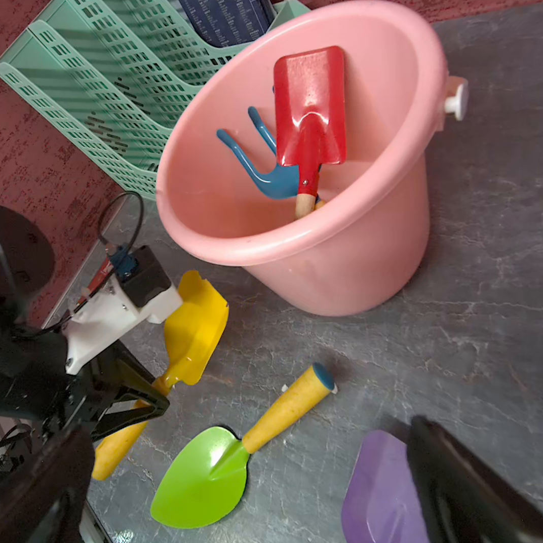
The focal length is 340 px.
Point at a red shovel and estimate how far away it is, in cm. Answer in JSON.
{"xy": [310, 81], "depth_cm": 29.9}
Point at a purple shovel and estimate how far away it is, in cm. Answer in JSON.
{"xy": [385, 531], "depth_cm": 24.7}
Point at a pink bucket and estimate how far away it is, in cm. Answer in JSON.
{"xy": [341, 259], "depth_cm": 22.7}
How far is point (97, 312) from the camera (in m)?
0.249
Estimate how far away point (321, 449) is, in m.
0.297
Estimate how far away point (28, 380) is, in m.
0.221
